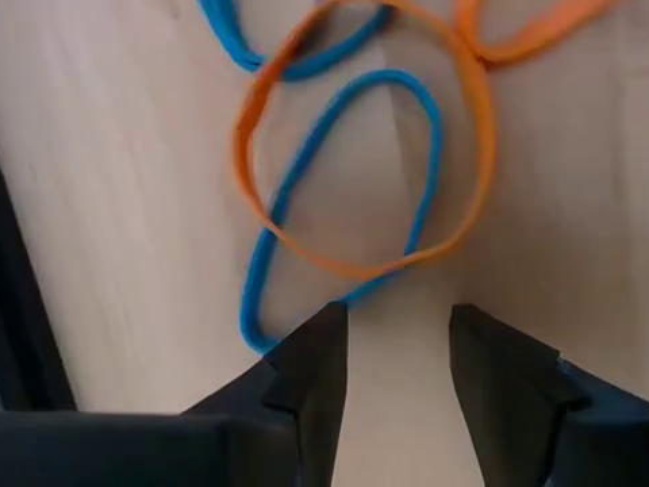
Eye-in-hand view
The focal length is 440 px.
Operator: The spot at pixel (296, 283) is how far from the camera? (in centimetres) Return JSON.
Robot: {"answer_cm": 10.5}
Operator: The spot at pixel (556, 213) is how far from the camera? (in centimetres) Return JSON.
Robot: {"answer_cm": 8.5}
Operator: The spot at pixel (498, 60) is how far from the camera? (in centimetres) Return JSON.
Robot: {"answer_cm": 8.2}
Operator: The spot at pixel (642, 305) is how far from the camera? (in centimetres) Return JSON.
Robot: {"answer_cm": 8.4}
